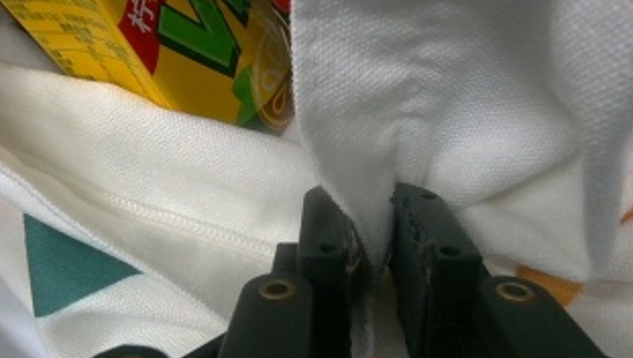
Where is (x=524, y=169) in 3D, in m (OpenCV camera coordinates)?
(0.039, -0.002, 0.083)

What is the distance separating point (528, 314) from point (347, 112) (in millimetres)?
41

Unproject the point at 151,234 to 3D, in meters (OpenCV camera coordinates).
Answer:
(-0.040, 0.014, 0.107)

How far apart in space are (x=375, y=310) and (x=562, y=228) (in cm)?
4.0

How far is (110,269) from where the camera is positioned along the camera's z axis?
0.361ft

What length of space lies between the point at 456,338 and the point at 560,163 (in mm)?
38

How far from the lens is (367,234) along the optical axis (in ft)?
0.285

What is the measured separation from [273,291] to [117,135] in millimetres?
60

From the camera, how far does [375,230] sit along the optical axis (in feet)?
0.288

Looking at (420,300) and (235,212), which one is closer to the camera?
(420,300)

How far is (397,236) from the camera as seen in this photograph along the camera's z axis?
87 millimetres

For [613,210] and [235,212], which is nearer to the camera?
[613,210]

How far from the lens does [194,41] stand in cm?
11.5

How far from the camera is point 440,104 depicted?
80 mm

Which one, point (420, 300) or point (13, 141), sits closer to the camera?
point (420, 300)

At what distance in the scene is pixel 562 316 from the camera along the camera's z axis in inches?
2.38

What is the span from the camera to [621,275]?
89 mm

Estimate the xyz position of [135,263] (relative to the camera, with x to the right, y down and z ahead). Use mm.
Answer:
(-41, 19, 100)

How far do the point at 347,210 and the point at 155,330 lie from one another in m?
0.059

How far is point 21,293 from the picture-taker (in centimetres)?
13.3

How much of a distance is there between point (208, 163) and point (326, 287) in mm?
45
